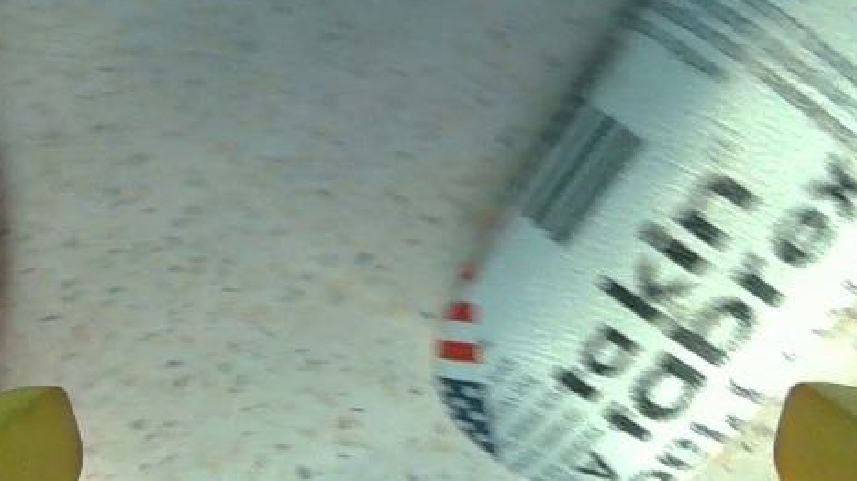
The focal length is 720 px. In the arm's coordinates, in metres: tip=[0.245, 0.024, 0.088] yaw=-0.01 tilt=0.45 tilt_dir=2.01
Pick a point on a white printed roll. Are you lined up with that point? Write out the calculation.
White printed roll: at (725, 169)
Spot straight below the gripper: (471, 329)
Offset right in the image ~ 0.044 m
Offset up in the image ~ 0.030 m
Image right, in the arm's axes = (cos(yaw), sin(yaw)) = (cos(-0.01), sin(-0.01)) = (1.000, -0.010)
Image up, in the arm's axes = (-sin(yaw), cos(yaw)) = (0.010, 1.000)
Move = offset right * image right + offset up * image up = 0.044 * (1.000, -0.010) + 0.030 * (0.010, 1.000) = (0.044, 0.030) m
Goal = tip + move = (0.245, 0.024) + (0.044, 0.030) = (0.289, 0.054) m
Distance to move = sqrt(0.044**2 + 0.030**2) = 0.053 m
Lined up (within 0.02 m)? 0.053 >= 0.02, so no
